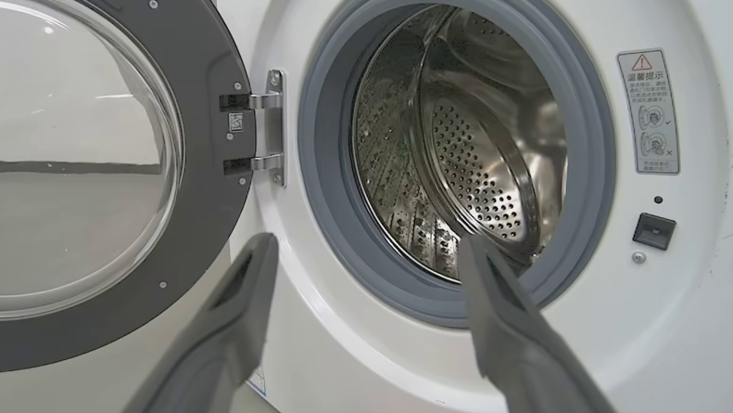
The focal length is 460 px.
**Question:** Which is the closer of the two, the warning sticker at (x=649, y=111) or the point at (x=352, y=411)?
**Answer:** warning sticker at (x=649, y=111)

**Question:** Would you say the point at (x=326, y=334) lies more than 40cm from where the camera is? True or false?
**Answer:** True.

**Question:** which one closer to camera, the point at (x=31, y=127) or the point at (x=131, y=312)?
**Answer:** point at (x=31, y=127)

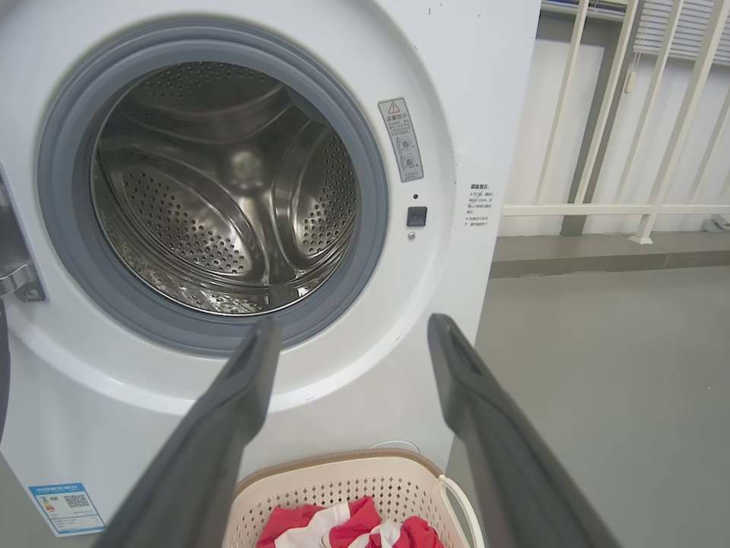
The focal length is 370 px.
**Question:** Which is the closer of the two, the grey rubber seal at (x=65, y=229) or the point at (x=667, y=424)?
**Answer:** grey rubber seal at (x=65, y=229)

**Question:** Would you say the perforated steel drum at (x=223, y=189) lies more than 100cm from where the camera is? True or false?
**Answer:** False.

**Question:** which one closer to camera, the point at (x=684, y=309) or the point at (x=716, y=135)?
**Answer:** point at (x=684, y=309)

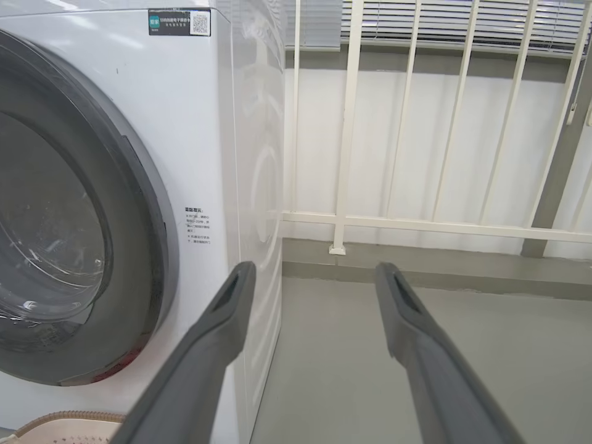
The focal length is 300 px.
**Question:** Which is the closer of the two, the white railing at (x=467, y=228) or the door at (x=28, y=228)?
**Answer:** door

**Question:** Would you say the point at (x=159, y=201) lies more than 40cm from where the camera is? True or false?
**Answer:** False.

**Question:** which one closer to camera, the point at (x=372, y=359) or the point at (x=24, y=317)?
**Answer:** point at (x=24, y=317)

